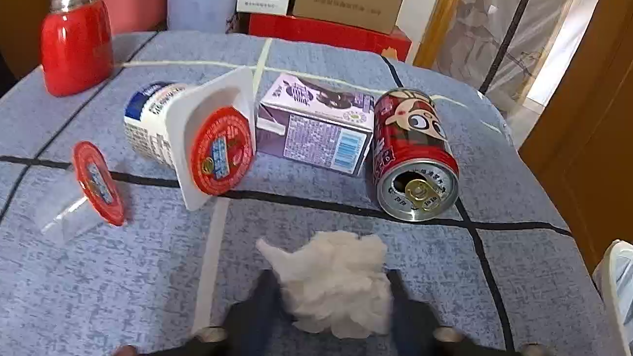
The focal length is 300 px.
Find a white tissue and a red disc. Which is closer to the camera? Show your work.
White tissue: pixel (333, 281), depth ≈ 10.7 cm
Red disc: pixel (222, 151), depth ≈ 14.7 cm
Compare the depths: 10.7 < 14.7
Closer: white tissue
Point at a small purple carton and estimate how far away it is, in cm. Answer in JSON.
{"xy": [309, 122], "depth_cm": 17.1}
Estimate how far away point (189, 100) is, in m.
0.117
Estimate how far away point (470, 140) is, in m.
0.264
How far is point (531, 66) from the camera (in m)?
1.047
